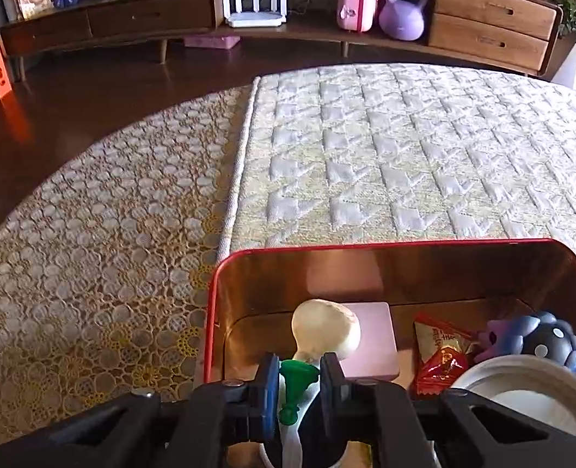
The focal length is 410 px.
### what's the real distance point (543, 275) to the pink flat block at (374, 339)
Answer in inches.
Roughly 3.9 in.

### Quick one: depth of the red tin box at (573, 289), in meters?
Roughly 0.170 m.

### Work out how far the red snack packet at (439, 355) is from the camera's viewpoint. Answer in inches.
Roughly 6.7 in.

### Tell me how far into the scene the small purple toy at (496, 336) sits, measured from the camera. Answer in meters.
Roughly 0.166 m.

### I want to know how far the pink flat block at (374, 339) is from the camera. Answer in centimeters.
Roughly 19.0 cm.

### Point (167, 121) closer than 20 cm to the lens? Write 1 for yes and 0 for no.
0

